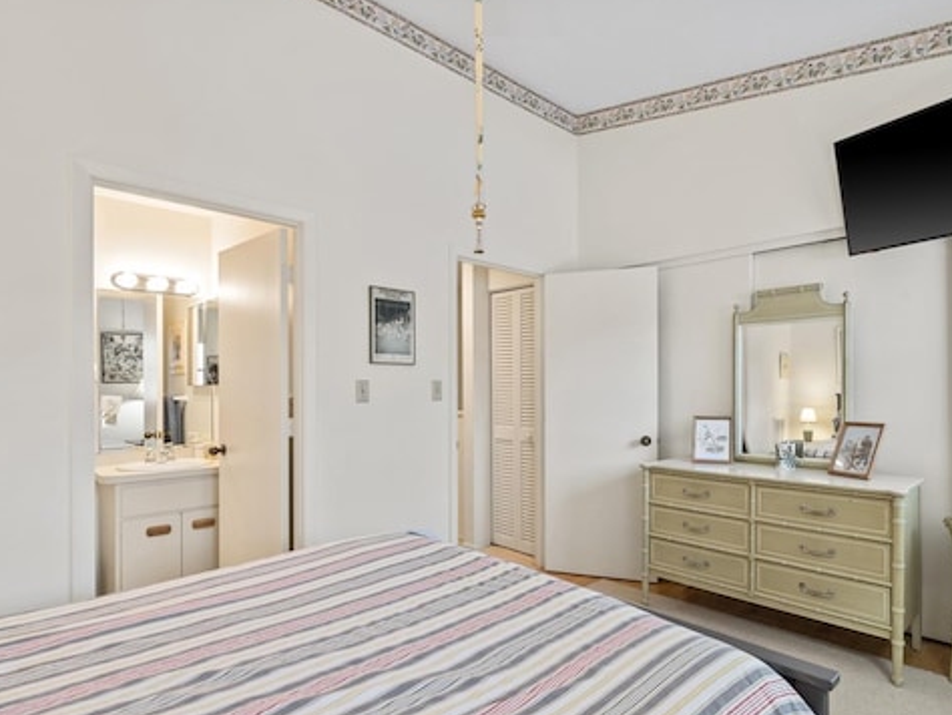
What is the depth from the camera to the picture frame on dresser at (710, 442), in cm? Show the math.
Opposite edges: (712, 416), (712, 462)
True size parallel to the image plane ≈ 27.5 cm
Apparent size = 462 - 416 = 46 px
Focal length ≈ 590 px
Distance from the camera = focal length × true size / apparent size = 590 × 27.5 / 46 = 352.7 cm
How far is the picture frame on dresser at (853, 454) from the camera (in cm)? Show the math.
Opposite edges: (863, 422), (849, 477)
True size parallel to the image plane ≈ 28.5 cm
Apparent size = √((863 - 849)² + (477 - 422)²) = 57 px
Distance from the camera = focal length × true size / apparent size = 590 × 28.5 / 57 = 295.0 cm
